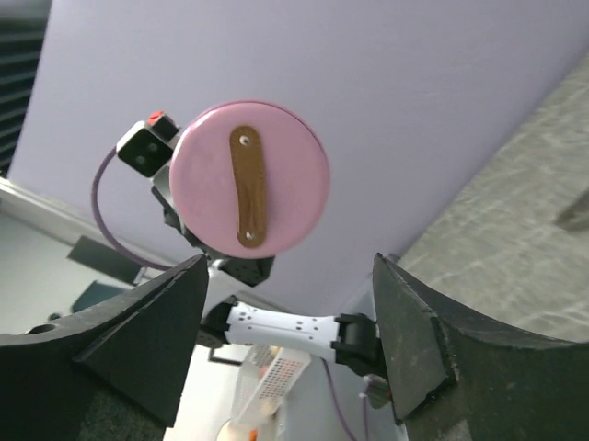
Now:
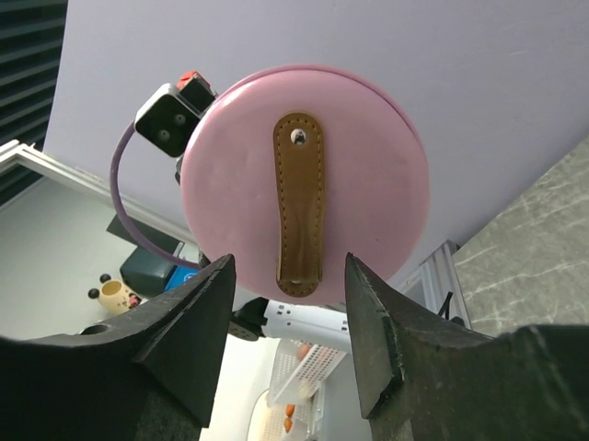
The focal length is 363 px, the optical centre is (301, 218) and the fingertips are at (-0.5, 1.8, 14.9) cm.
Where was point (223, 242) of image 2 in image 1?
[199, 216]
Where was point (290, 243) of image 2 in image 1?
[244, 208]
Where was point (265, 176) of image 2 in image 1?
[225, 167]
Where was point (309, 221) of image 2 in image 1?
[255, 194]
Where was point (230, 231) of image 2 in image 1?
[203, 207]
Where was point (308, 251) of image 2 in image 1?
[256, 215]
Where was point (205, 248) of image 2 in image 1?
[187, 222]
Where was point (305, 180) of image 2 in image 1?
[251, 167]
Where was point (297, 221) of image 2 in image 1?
[247, 194]
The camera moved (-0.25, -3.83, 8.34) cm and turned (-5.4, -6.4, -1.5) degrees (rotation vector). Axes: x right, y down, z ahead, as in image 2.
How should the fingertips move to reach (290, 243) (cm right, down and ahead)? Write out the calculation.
In image 1: (244, 208)
Lens distortion: small
With the camera's turn undone = (244, 208) rotated by (5.4, 6.4, 1.5) degrees = (285, 173)
Shift in y = 173 - 243 = -70 px
Pixels from centre = 173 - 218 = -45 px
Depth = (focal length · move down - pixels from centre · move ahead) / shift = (363 · (-3.83) - (-45) · 8.34) / (-70) = (-1390.29 - (-375.3)) / (-70) = -1014.99 / (-70) = 14.5 cm
Right of the camera = (x - centre x) · depth / focal length = (290 - 301) · 14.5 / 363 = -0.4 cm
Down from the camera = (y - centre y) · depth / focal length = (243 - 218) · 14.5 / 363 = 1.0 cm
Offset = (right, down, depth) - fingertips = (-0.4, 1.0, 14.5) - (-0.5, 1.8, 14.9) = (0.1, -0.8, -0.4) cm
Would closing now pinch that exact spot? yes
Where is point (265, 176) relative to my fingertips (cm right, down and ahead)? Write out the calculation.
In image 1: (225, 167)
Lens distortion: small
With the camera's turn undone = (225, 167) rotated by (5.4, 6.4, 1.5) degrees = (267, 131)
Shift in y = 131 - 176 = -45 px
Pixels from centre = 131 - 218 = -87 px
Depth = (focal length · move down - pixels from centre · move ahead) / shift = (363 · (-3.83) - (-87) · 8.34) / (-45) = (-1390.29 - (-725.58)) / (-45) = -664.71 / (-45) = 14.8 cm
Right of the camera = (x - centre x) · depth / focal length = (265 - 301) · 14.8 / 363 = -1.5 cm
Down from the camera = (y - centre y) · depth / focal length = (176 - 218) · 14.8 / 363 = -1.7 cm
Offset = (right, down, depth) - fingertips = (-1.5, -1.7, 14.8) - (-0.5, 1.8, 14.9) = (-1.0, -3.5, -0.1) cm
Would closing now pinch that exact spot? no
